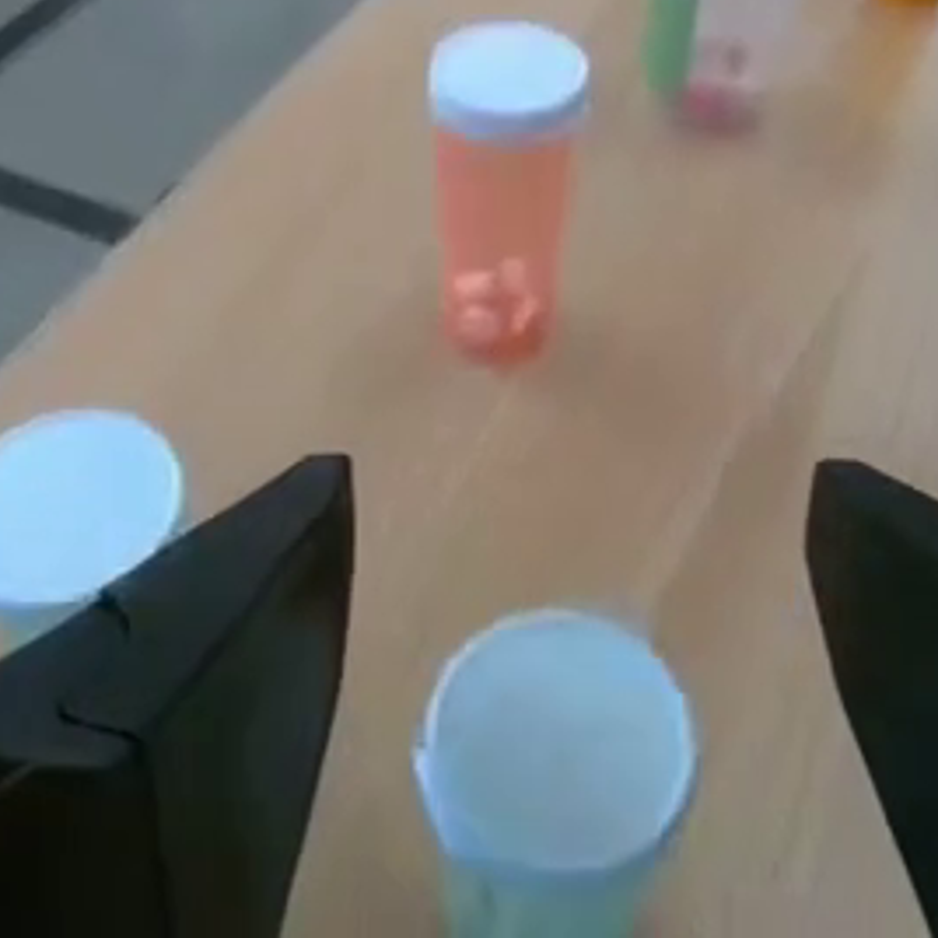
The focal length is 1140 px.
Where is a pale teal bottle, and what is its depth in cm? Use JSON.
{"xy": [558, 750], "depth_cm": 10.5}
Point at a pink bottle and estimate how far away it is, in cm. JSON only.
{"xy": [502, 187], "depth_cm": 19.6}
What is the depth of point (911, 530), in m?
0.088
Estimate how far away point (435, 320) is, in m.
0.225
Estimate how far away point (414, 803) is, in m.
0.161
